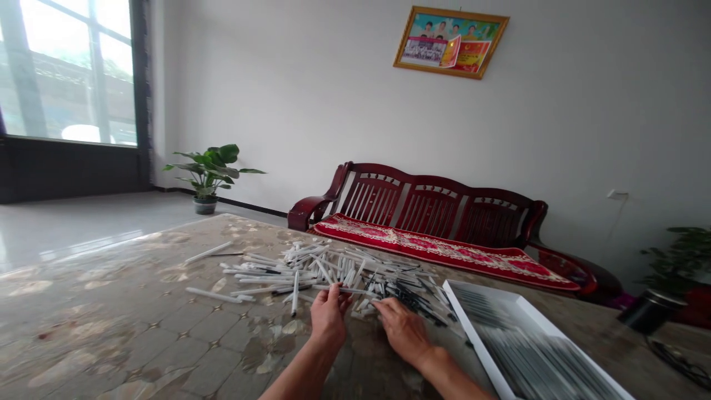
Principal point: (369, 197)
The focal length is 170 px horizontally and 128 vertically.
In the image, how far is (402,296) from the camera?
18.92 inches

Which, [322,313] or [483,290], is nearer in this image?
[322,313]

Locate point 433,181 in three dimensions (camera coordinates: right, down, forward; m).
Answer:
(0.547, -0.185, 1.491)

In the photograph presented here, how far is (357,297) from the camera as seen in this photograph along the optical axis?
45.2 centimetres

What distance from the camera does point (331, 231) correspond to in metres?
1.052

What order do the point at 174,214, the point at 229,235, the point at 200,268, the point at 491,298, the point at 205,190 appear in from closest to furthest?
1. the point at 200,268
2. the point at 491,298
3. the point at 229,235
4. the point at 205,190
5. the point at 174,214

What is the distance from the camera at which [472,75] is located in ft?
4.083

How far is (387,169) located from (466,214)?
84.2cm

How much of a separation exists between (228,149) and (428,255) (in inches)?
74.30

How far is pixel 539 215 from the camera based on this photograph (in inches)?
56.22

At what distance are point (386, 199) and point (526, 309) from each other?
1.111m

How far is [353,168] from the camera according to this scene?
1.501m

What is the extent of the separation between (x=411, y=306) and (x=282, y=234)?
544 millimetres

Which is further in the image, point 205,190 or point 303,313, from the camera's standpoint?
point 205,190

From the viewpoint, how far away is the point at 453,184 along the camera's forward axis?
1.482 m

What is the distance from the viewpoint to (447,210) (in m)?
1.490

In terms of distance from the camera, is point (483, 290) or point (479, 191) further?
point (479, 191)

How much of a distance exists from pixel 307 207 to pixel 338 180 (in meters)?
0.545

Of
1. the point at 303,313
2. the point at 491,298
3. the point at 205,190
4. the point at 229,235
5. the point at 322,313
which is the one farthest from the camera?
the point at 205,190

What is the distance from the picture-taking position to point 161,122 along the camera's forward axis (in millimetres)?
1688

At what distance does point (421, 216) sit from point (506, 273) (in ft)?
2.280

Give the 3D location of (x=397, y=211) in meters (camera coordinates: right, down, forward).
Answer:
(0.242, 0.155, 1.473)

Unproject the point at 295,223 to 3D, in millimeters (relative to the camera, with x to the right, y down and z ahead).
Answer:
(-424, 197, 1004)
